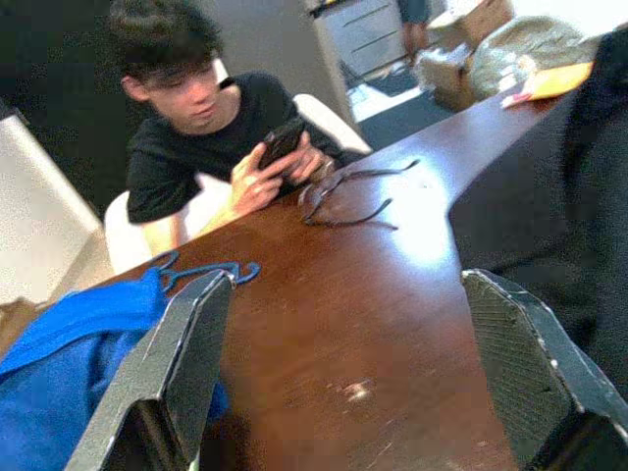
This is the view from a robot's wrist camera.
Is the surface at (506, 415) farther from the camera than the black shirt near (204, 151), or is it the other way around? black shirt near (204, 151)
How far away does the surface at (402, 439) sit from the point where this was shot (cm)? 28.0
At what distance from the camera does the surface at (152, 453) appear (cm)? 7.0
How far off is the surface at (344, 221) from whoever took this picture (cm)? 54.4
